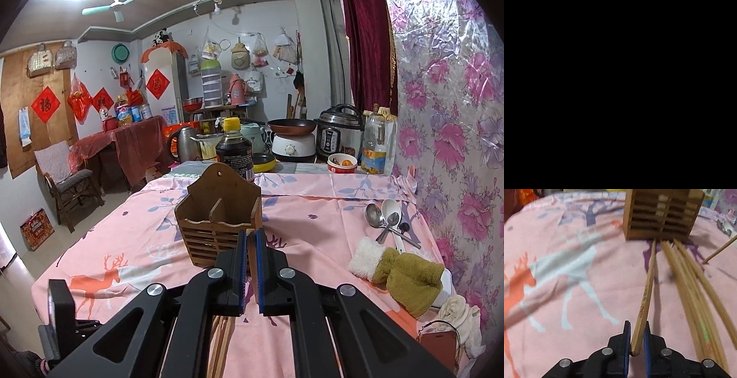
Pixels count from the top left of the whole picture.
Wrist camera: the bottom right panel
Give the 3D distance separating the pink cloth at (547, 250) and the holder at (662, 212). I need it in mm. 222 millimeters
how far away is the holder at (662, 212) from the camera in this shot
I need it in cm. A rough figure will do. I'd estimate 23 centimeters.
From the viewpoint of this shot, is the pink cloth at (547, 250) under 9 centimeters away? nope
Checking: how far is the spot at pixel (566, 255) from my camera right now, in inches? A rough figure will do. 8 inches or so.
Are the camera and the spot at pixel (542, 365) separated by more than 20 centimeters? nope
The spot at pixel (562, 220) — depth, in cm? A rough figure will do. 31 centimeters.
